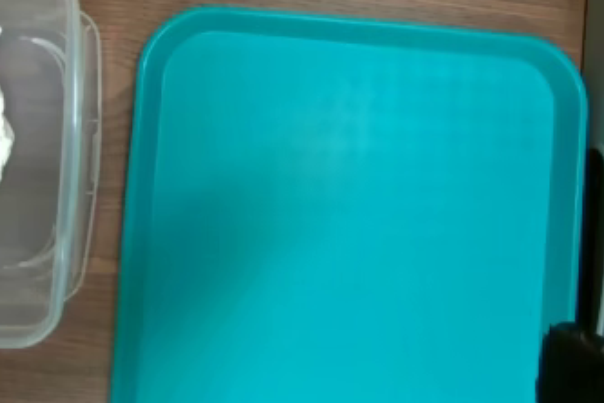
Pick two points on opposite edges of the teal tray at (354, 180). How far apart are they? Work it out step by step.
Physical size: about 30.5 cm
Edges: (123, 230), (575, 264)
Apparent size = sqrt((575 - 123)^2 + (264 - 230)^2) = 453 px
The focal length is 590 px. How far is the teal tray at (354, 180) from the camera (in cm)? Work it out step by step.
Depth = focal length * physical size / apparent size = 590 * 30.5 / 453 = 39.7 cm
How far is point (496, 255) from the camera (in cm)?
40.8
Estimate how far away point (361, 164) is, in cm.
40.1
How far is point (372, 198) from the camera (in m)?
0.401
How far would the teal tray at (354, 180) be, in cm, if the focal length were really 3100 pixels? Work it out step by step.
Depth = focal length * physical size / apparent size = 3100 * 30.5 / 453 = 208.7 cm
